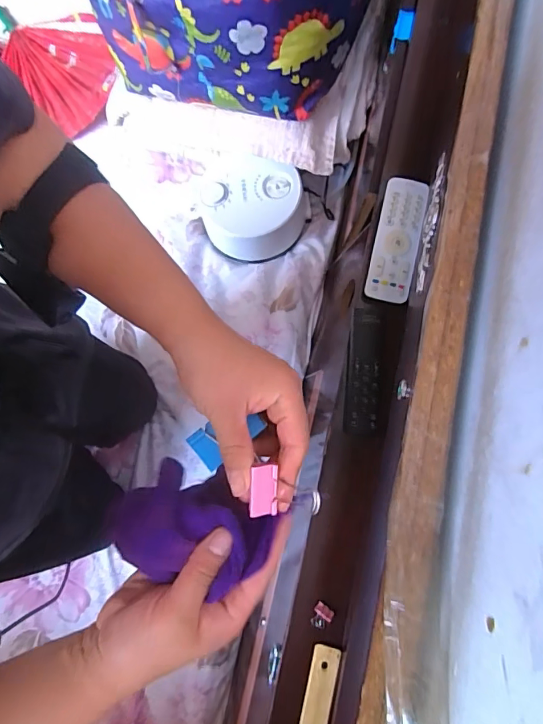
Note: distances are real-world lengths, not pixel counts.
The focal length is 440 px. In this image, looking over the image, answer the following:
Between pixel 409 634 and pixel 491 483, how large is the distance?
131 mm

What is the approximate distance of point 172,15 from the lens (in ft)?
1.96

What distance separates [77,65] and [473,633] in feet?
3.84

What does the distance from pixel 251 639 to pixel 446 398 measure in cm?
61.5

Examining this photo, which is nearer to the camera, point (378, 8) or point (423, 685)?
point (423, 685)

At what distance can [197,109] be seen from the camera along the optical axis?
786 mm

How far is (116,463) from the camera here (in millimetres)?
801

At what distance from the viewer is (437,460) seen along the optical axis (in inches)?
14.20

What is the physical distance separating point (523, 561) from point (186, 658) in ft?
0.69

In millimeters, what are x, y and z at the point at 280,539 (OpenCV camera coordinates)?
(7, 120, 295)

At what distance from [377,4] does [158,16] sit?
1.556 feet

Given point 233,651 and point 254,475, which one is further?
point 233,651

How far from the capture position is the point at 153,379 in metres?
0.83

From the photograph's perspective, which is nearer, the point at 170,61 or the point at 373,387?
the point at 373,387

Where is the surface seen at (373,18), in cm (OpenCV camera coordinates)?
(19.6, -65.0, 83.8)

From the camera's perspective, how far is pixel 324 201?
86.5 cm

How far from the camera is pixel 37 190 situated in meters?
0.29

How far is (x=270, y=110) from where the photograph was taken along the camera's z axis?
0.71 metres

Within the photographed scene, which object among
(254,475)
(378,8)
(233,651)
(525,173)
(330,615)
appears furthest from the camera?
(378,8)

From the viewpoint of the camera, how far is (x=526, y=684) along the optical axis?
0.758 ft

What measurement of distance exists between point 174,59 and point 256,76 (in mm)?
126

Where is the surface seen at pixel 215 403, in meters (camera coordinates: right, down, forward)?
(-0.035, 0.027, 0.279)

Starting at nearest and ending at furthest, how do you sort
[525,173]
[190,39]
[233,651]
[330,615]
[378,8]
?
1. [525,173]
2. [330,615]
3. [190,39]
4. [233,651]
5. [378,8]
